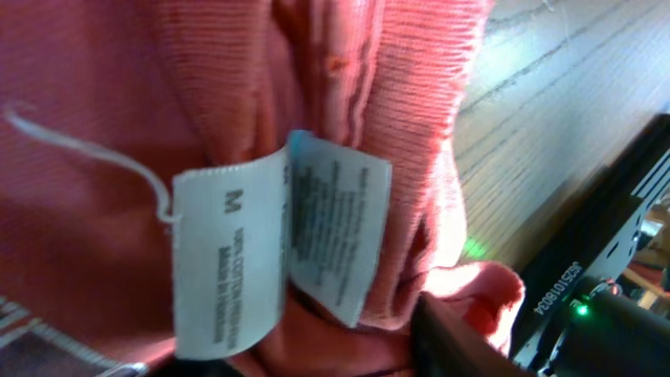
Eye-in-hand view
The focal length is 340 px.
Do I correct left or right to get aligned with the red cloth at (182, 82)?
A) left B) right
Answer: A
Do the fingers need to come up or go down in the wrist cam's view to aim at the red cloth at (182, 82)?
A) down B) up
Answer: B
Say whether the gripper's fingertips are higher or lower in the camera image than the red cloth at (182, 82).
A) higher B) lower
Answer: B
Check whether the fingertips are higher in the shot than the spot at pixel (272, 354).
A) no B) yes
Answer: B
